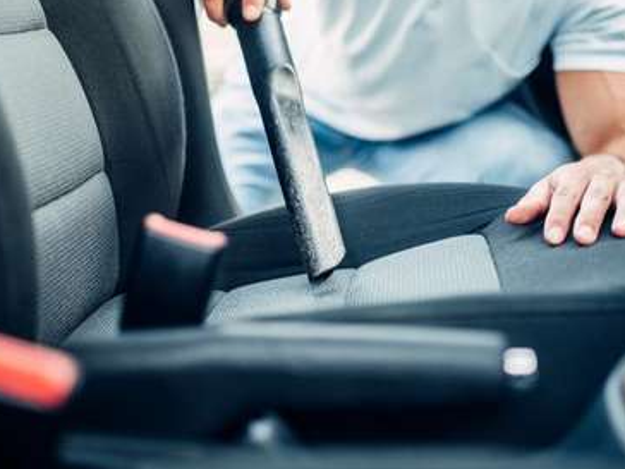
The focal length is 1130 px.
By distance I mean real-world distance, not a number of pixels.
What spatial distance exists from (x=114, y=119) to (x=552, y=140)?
1.77 feet

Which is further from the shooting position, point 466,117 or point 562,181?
point 466,117

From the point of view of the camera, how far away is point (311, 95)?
1452 mm

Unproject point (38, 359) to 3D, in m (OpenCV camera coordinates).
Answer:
(-0.11, 0.05, 0.46)

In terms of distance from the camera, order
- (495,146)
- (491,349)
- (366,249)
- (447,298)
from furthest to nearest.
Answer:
(495,146) → (366,249) → (447,298) → (491,349)

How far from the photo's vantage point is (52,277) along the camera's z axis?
36.9 inches

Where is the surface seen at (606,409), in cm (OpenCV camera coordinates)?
(14, 8, 53)

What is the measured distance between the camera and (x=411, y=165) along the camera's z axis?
54.1 inches

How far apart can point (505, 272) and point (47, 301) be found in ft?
1.22

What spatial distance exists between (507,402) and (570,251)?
0.24 m

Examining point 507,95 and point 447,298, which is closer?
point 447,298

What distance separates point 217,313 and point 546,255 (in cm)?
33

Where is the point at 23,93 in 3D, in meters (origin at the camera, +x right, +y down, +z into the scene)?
(-0.24, -0.12, 0.95)

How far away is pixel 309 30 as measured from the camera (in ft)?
4.78

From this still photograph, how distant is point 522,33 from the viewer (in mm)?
1315

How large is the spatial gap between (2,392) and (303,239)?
60 cm

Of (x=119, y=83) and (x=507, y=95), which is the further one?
(x=507, y=95)

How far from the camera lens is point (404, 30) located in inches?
52.8

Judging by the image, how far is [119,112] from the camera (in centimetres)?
109

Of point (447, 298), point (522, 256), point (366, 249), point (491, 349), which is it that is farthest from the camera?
point (366, 249)

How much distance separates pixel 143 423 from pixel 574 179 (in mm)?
545

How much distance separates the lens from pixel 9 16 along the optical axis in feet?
3.23

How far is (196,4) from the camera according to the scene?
50.2 inches
